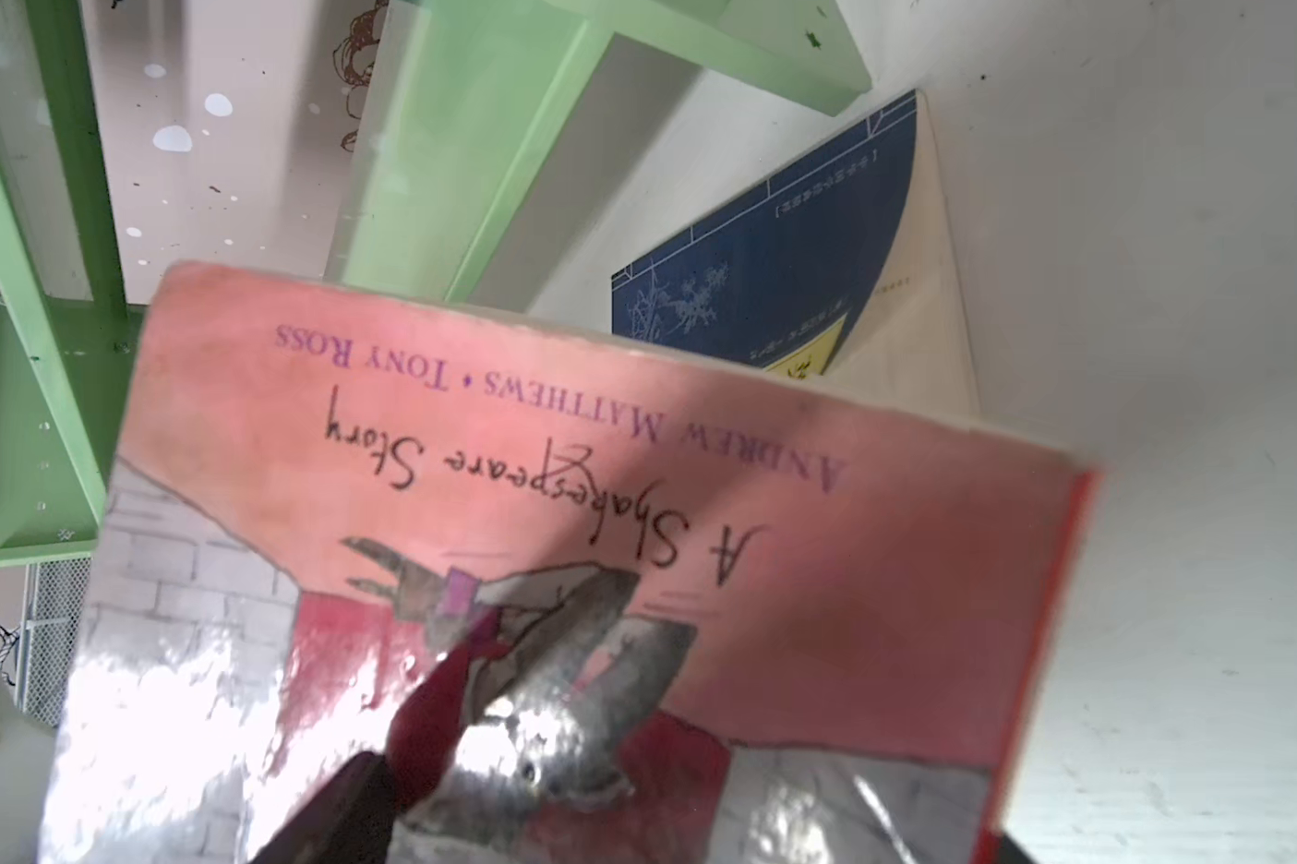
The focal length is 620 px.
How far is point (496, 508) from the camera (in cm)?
8.1
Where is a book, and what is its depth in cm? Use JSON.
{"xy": [702, 586], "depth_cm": 7.7}
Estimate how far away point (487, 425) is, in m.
0.081
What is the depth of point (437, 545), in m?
0.083
